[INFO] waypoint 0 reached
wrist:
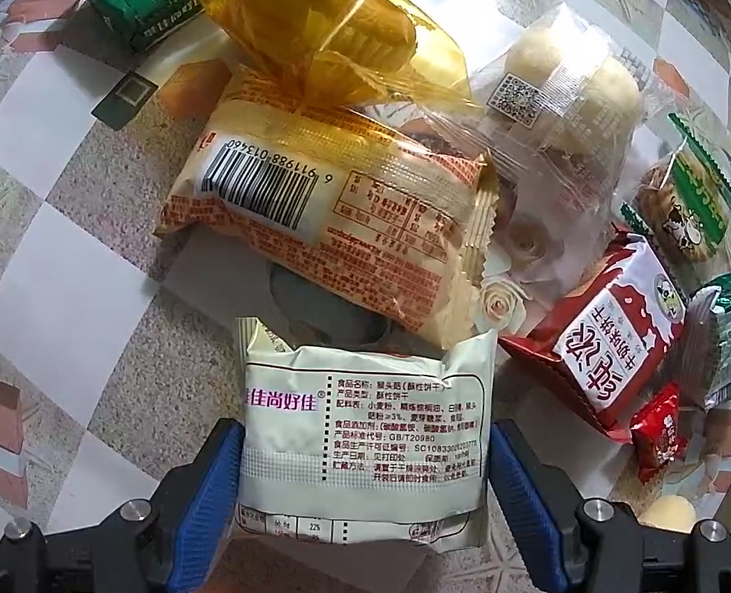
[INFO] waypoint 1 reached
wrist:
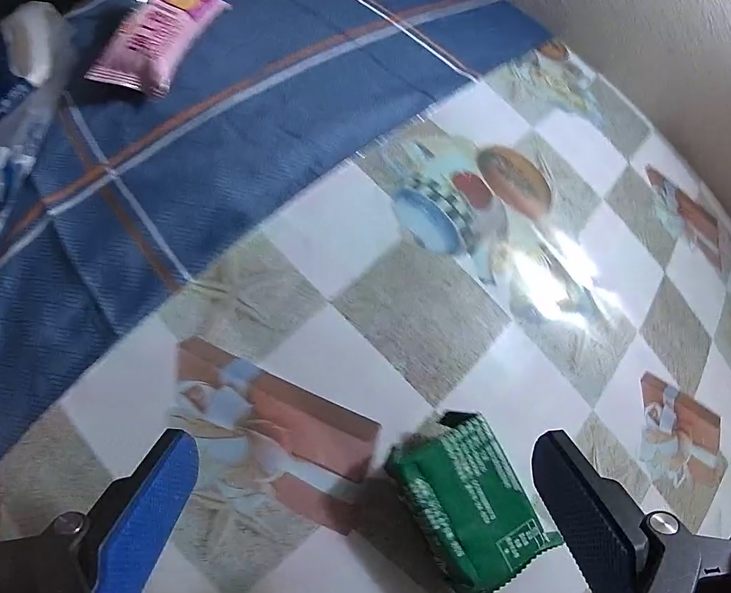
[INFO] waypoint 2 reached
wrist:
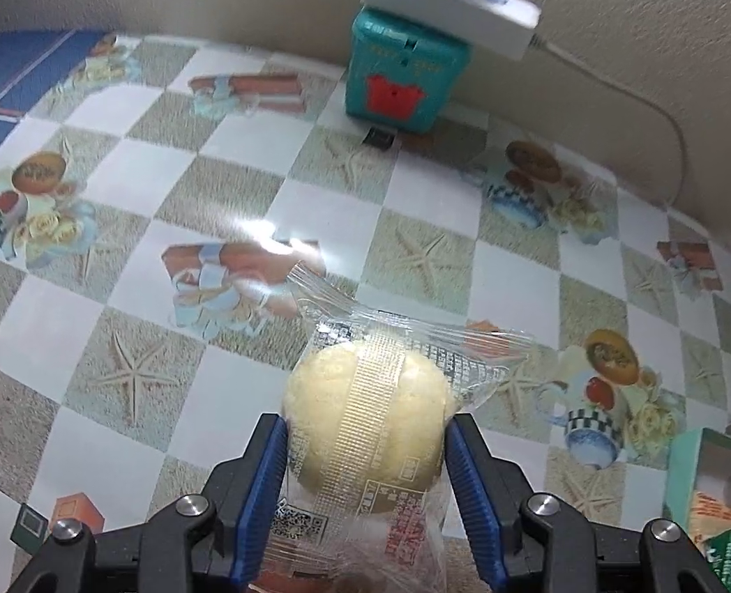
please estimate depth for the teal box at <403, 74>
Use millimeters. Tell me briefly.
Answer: Close to 268 millimeters.
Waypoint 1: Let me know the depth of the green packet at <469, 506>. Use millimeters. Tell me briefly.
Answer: Somewhere near 147 millimeters.
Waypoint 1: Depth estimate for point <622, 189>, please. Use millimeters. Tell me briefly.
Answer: About 262 millimeters.
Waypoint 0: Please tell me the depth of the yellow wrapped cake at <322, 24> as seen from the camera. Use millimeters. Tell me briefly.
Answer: It's about 103 millimeters away.
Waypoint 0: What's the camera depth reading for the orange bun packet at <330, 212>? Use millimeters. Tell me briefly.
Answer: I'd say 116 millimeters.
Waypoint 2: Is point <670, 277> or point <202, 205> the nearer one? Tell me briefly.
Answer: Point <202, 205> sits closer.
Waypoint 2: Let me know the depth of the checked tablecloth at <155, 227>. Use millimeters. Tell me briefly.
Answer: Looks like 240 millimeters.
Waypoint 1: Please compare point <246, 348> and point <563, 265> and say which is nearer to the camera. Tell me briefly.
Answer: Closer: point <246, 348>
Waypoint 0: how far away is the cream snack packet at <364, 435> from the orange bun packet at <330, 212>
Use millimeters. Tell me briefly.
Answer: About 60 millimeters, straight-line.
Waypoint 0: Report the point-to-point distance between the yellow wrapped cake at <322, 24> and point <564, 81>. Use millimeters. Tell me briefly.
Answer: Approximately 84 millimeters.
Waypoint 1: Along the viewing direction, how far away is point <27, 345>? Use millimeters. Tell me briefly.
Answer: Depth: 155 millimeters.
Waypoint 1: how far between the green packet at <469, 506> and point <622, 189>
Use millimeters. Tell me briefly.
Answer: 244 millimeters or so.
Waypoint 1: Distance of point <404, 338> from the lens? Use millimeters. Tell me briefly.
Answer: Depth: 193 millimeters.
